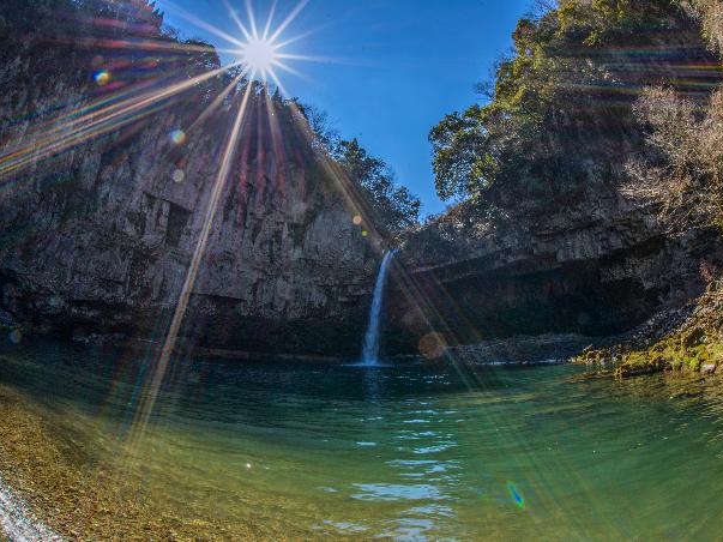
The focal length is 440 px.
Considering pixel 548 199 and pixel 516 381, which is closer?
pixel 516 381

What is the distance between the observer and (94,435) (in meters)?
4.49

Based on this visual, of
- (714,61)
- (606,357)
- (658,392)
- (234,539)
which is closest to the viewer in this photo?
(234,539)

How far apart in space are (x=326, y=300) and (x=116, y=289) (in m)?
12.8

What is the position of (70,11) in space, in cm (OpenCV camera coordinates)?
(-1530, -1363, 2305)

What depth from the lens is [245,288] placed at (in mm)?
28838

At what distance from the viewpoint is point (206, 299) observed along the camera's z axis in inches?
1105

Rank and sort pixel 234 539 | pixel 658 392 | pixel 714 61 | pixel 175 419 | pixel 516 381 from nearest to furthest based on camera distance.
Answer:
pixel 234 539, pixel 175 419, pixel 658 392, pixel 516 381, pixel 714 61

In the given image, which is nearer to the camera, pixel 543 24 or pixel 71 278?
pixel 71 278

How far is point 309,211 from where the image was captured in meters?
31.5

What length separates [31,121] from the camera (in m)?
21.1

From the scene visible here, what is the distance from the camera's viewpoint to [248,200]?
2923cm

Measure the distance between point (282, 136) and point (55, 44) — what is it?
45.9ft

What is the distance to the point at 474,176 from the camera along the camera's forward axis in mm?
29615

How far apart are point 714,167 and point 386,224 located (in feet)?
101

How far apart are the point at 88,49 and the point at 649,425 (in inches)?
1147

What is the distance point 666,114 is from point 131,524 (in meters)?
19.7

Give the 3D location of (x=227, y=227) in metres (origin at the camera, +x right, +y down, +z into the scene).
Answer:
(-8.64, -2.82, 28.21)

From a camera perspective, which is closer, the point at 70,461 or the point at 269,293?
the point at 70,461

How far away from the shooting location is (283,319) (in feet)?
98.8

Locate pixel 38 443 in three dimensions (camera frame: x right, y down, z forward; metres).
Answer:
(-2.58, 1.38, 3.52)

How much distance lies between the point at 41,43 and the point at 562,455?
28.4 m

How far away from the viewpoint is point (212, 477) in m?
3.82
